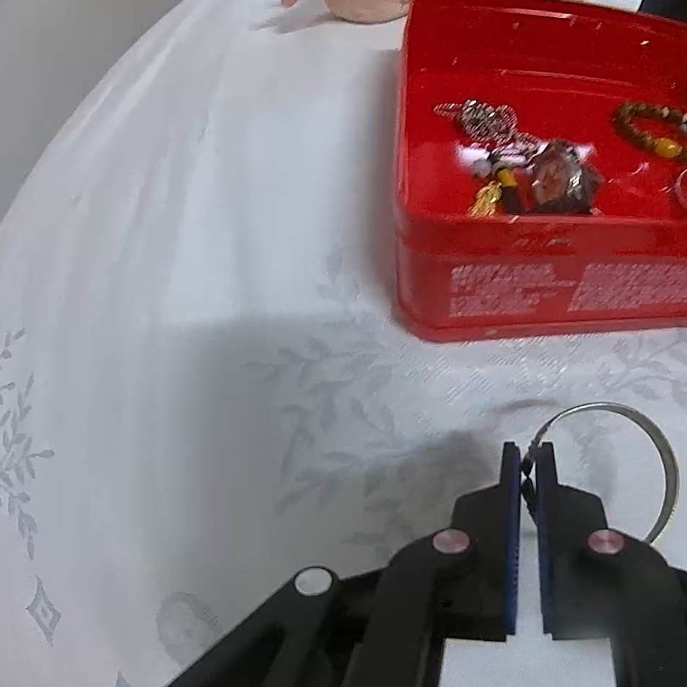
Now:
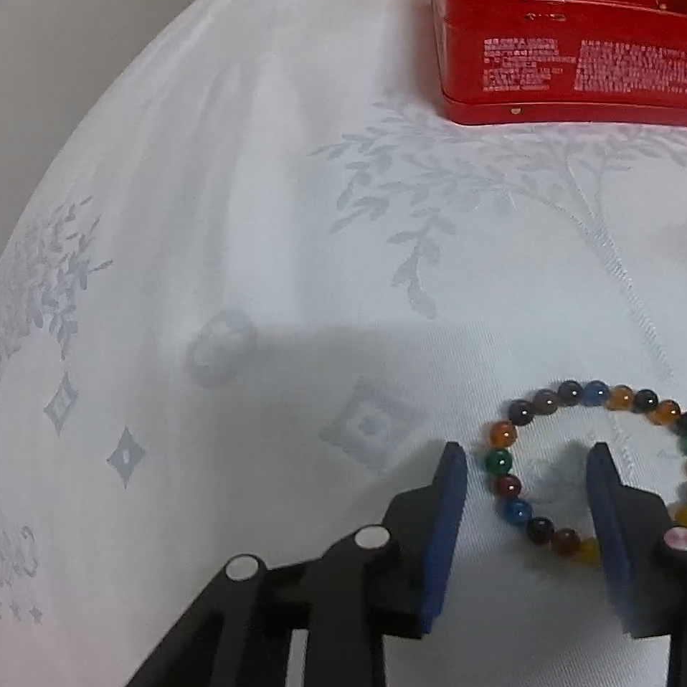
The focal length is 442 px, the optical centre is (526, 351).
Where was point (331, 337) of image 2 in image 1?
hidden
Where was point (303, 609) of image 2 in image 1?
on the gripper
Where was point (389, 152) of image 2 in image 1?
[333, 396]
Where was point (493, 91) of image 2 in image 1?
[463, 316]
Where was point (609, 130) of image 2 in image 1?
[604, 351]
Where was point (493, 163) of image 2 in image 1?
[459, 425]
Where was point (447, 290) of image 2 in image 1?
hidden
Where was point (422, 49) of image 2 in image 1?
[382, 174]
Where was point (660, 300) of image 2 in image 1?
hidden
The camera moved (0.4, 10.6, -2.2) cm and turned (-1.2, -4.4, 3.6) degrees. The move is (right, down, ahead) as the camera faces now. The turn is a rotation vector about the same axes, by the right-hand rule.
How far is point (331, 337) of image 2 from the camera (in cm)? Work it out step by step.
Same point in image 1: hidden, so can't triangulate
Depth ≈ 13.6 cm
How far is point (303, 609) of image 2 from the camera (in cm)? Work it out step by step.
Same point in image 1: it moves with the camera, so can't triangulate
Depth ≈ 6.3 cm
